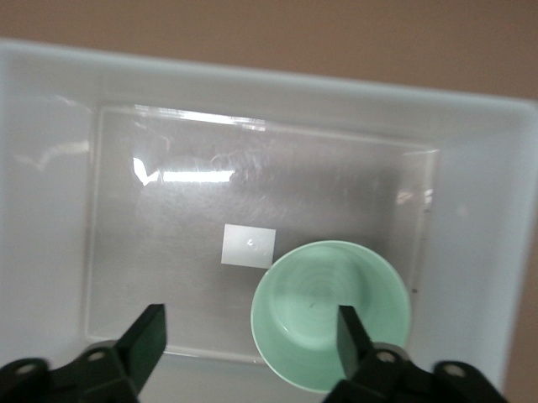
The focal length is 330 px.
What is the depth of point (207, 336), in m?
0.29
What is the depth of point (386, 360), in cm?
10.5
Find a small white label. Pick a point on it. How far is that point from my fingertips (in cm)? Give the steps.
Where the fingertips would meet: at (251, 328), depth ~ 16.4 cm
Small white label: at (247, 245), depth ~ 28.7 cm
Forward = object depth - fingertip depth = 28.7 - 16.4 = 12.3 cm
Right of the fingertips ~ -1.1 cm
Down from the fingertips ~ -2.7 cm
Total distance = sqrt(forward**2 + right**2 + down**2) = sqrt(12.3**2 + (-1.1)**2 + (-2.7)**2) = 12.6 cm
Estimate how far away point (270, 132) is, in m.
0.28
